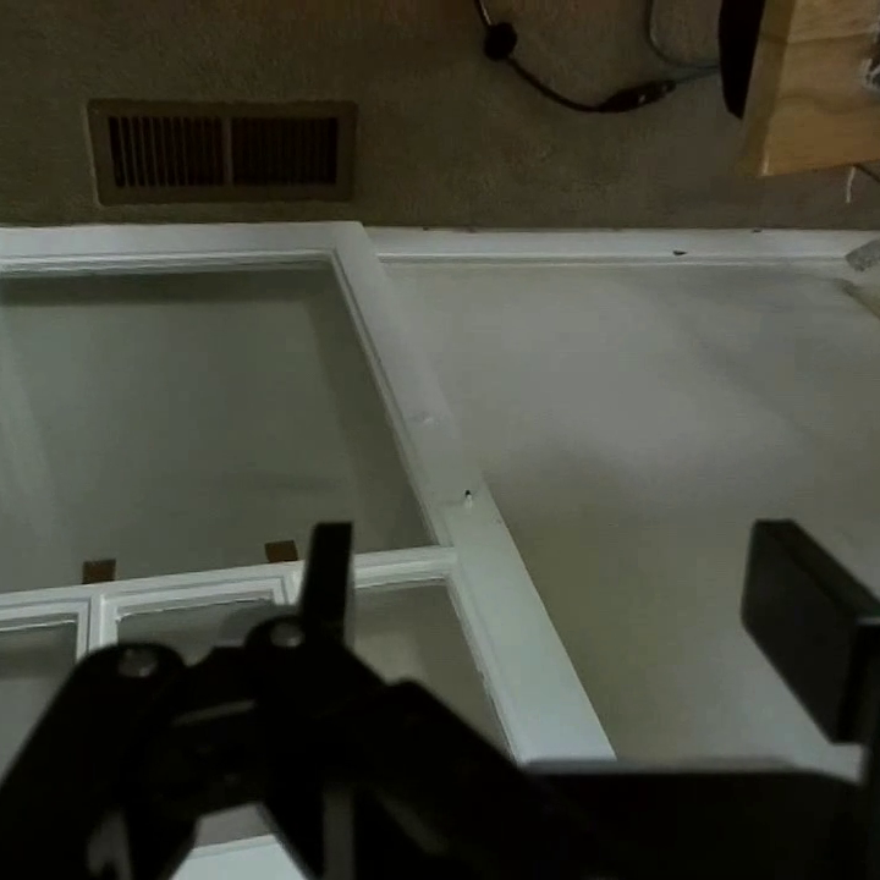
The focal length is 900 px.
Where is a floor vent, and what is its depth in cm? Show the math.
Position in the image: (180, 150)
Endpoints: (93, 152), (353, 152)
Size in pixels = 353 - 93 = 260 px
Real size ≈ 32.6 cm
Distance from the camera = focal length · real size / size in pixels = 900 · 32.6 / 260 = 112.8 cm
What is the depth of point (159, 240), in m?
1.159
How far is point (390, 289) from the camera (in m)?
1.117
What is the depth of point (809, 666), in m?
0.143
